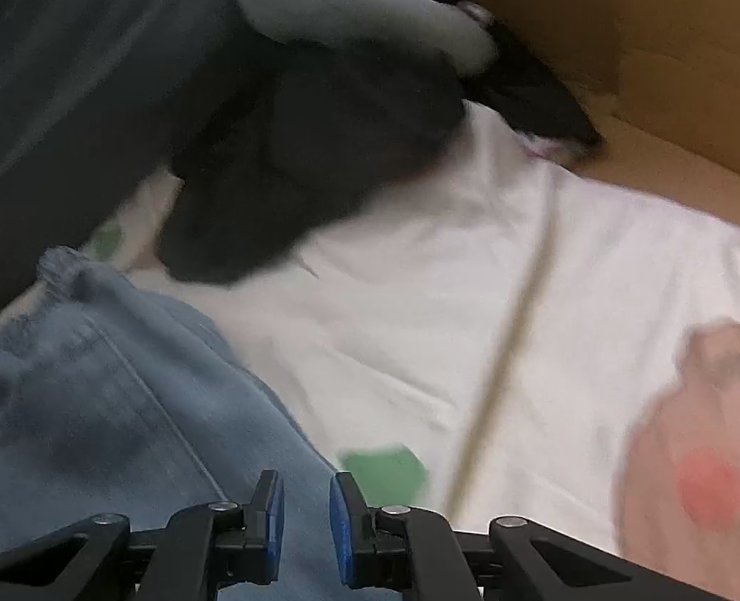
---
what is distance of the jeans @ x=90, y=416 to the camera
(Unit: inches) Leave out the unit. 9.5
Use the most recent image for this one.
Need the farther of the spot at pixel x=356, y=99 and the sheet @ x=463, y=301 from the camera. spot at pixel x=356, y=99
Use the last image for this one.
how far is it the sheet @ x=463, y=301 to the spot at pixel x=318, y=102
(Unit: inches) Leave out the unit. 8.0
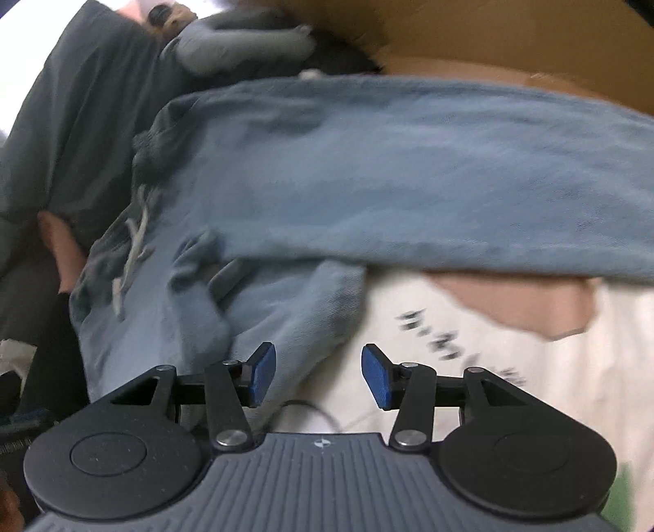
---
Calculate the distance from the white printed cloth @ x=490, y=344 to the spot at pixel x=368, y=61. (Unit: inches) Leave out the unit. 20.7
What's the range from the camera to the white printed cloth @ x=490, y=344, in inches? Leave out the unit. 7.1
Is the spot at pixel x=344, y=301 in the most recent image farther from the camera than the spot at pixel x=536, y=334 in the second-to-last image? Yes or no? No.
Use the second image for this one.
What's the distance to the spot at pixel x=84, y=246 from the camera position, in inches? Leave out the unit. 19.1
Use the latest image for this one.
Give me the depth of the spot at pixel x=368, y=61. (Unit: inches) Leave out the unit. 18.0
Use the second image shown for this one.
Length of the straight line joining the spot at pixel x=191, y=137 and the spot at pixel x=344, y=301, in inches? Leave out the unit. 16.6
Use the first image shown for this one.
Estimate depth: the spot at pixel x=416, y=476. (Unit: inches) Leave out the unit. 9.9
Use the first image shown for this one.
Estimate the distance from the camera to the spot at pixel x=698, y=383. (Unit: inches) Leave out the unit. 10.3
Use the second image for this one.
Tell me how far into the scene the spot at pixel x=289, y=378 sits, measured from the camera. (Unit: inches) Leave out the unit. 8.3
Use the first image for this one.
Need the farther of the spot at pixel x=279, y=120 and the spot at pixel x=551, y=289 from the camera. spot at pixel x=279, y=120
